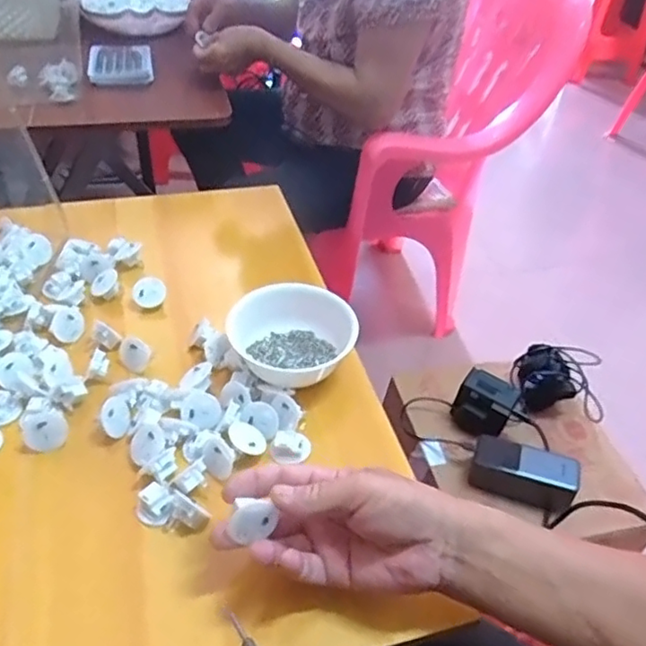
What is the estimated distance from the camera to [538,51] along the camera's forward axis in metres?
1.119

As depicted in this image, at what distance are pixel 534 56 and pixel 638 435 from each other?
939mm

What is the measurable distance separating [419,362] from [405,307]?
14.1 cm

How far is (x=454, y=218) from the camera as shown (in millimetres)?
1202

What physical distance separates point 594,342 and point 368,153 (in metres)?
0.996

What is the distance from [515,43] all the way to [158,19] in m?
0.664

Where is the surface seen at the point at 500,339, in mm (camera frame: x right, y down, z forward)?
(512, 48, 1785)

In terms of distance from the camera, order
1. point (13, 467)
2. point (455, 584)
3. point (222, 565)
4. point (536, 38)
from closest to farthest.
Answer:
point (455, 584) → point (222, 565) → point (13, 467) → point (536, 38)

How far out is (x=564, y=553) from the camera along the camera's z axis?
0.381 metres

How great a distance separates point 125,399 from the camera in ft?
1.695

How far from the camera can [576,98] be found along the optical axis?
8.452ft

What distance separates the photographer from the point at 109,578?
1.409 ft

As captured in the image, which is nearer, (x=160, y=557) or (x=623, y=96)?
(x=160, y=557)

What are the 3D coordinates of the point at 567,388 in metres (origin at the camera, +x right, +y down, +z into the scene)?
(0.356, 0.096, 0.898)

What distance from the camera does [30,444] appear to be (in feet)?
1.596

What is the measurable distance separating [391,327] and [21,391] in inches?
35.74

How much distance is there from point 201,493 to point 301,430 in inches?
4.14

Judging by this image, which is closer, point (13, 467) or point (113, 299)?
point (13, 467)

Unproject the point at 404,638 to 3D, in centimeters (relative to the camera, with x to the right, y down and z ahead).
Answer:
(5.3, 20.6, 40.4)

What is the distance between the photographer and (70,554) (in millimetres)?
440

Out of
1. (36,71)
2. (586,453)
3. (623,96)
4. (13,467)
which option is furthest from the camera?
(623,96)

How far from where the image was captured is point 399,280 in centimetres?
158.2

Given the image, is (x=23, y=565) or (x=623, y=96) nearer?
(x=23, y=565)
